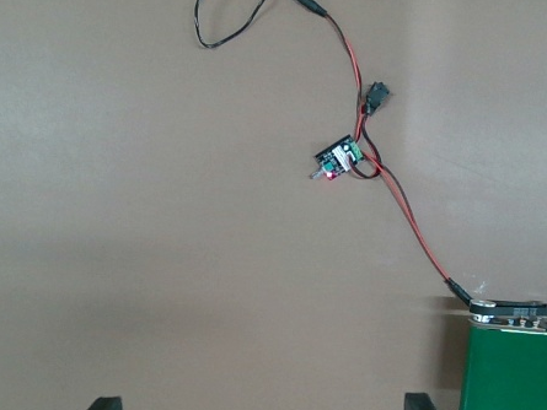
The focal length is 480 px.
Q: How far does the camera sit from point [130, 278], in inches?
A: Depth: 23.2 in.
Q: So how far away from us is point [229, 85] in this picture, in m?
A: That's 0.578 m.
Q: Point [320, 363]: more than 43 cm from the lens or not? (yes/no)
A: Yes.
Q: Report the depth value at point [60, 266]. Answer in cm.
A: It's roughly 59.0 cm from the lens.
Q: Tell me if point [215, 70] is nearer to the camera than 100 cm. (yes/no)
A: Yes.
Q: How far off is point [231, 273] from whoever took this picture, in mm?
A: Approximately 585 mm.
